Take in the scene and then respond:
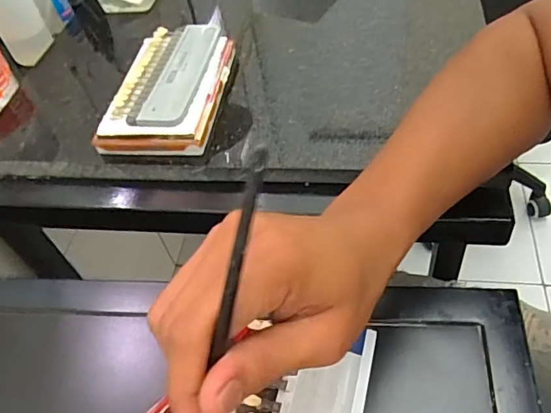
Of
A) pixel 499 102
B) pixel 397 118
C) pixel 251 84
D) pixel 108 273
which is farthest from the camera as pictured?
pixel 108 273

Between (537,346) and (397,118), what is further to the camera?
(537,346)

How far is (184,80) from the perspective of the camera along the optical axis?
45.9cm

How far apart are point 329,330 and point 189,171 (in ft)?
0.781

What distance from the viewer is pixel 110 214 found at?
435mm

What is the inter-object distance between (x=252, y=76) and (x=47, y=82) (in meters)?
0.283

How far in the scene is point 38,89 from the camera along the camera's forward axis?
2.052ft

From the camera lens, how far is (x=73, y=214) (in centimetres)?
44.6

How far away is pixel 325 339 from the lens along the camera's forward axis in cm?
23.0

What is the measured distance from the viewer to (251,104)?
0.472 m

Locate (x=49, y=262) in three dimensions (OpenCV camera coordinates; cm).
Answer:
(-33.5, 8.3, 77.8)

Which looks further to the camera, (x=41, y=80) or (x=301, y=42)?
(x=41, y=80)

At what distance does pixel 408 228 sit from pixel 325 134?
0.167 meters

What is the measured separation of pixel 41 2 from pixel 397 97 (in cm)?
42.0

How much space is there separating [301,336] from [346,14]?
0.429 meters

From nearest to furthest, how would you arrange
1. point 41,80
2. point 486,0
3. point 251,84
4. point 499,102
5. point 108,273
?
point 499,102, point 251,84, point 41,80, point 108,273, point 486,0

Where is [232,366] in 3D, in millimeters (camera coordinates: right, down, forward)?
(-17, 67, 209)

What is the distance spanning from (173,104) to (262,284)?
27.0cm

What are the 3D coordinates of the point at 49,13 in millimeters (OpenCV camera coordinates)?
(-258, -223, 601)

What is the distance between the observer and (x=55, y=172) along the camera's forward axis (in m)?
0.463

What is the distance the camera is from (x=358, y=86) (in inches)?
18.33

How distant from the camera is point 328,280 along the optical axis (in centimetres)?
22.6
